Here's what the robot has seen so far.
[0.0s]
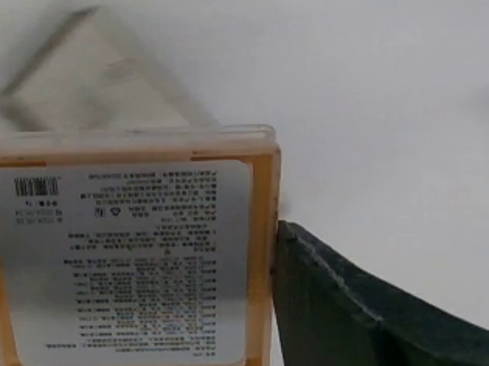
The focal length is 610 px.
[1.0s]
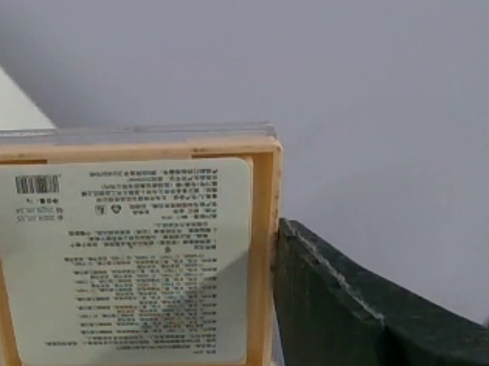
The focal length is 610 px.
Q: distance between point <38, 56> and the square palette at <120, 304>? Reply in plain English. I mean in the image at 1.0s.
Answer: The straight-line distance between point <38, 56> and the square palette at <120, 304> is 40.2cm.
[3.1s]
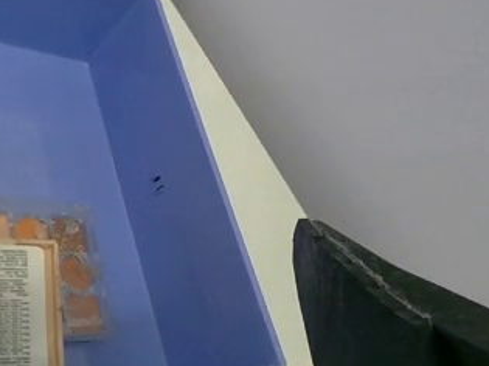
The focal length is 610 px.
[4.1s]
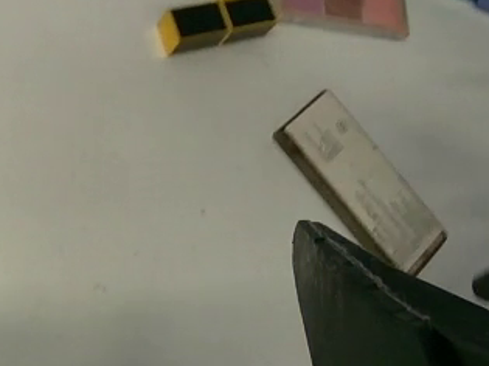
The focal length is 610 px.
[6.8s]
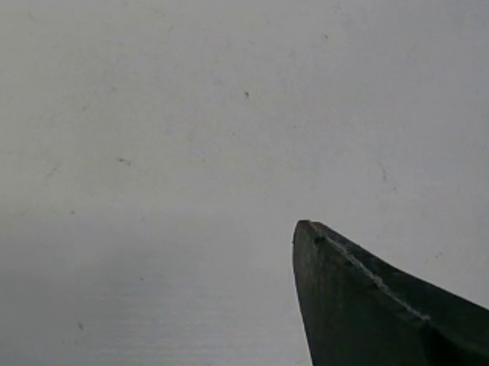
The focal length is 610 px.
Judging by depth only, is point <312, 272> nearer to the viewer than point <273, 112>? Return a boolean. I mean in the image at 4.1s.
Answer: True
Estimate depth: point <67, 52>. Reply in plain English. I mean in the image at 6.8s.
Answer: Measured from the camera, point <67, 52> is 26.8cm away.
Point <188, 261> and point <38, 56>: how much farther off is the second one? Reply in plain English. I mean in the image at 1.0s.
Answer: The distance from the camera to point <38, 56> exceeds that to point <188, 261> by 35.3cm.
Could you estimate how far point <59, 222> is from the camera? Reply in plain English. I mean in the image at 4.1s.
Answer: The range from the camera to point <59, 222> is 33.1cm.
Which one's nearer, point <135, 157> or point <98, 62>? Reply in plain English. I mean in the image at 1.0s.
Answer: Of the two, point <135, 157> and point <98, 62>, the one nearest the camera is point <135, 157>.
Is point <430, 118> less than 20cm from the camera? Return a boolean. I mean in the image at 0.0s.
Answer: False
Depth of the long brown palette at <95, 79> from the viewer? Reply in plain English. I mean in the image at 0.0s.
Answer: Looking through the camera, the long brown palette at <95, 79> is about 22.6cm away.
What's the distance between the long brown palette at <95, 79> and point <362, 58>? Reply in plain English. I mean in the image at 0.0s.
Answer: Between the long brown palette at <95, 79> and point <362, 58>, the distance is 13.3cm.
